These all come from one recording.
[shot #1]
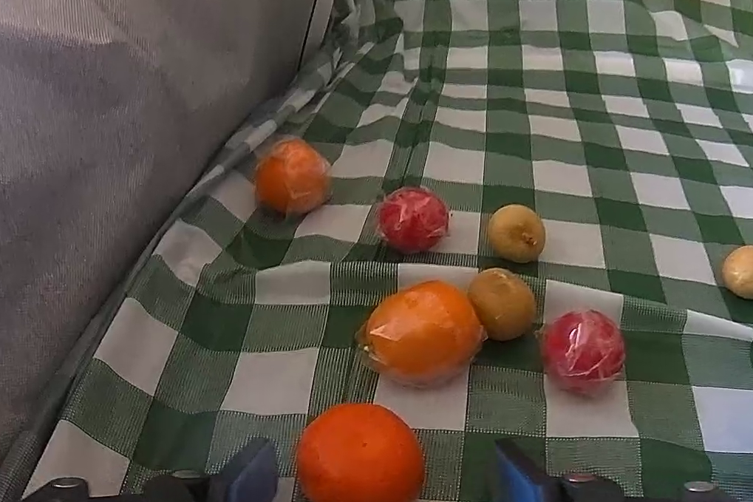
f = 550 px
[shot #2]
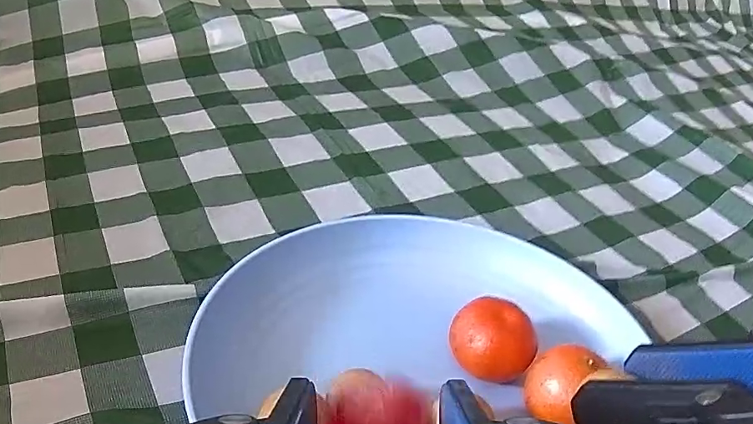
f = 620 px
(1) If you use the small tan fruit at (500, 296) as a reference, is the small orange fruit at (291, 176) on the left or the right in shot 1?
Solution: left
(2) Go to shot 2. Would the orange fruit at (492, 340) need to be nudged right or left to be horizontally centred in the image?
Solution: left
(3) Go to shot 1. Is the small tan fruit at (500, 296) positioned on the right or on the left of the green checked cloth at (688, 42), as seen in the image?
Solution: left
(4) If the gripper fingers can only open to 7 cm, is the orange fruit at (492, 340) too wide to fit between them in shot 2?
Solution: No
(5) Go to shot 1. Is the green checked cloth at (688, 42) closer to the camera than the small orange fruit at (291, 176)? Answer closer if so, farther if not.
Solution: farther
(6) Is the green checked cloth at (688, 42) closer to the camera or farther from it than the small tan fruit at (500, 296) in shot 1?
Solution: farther
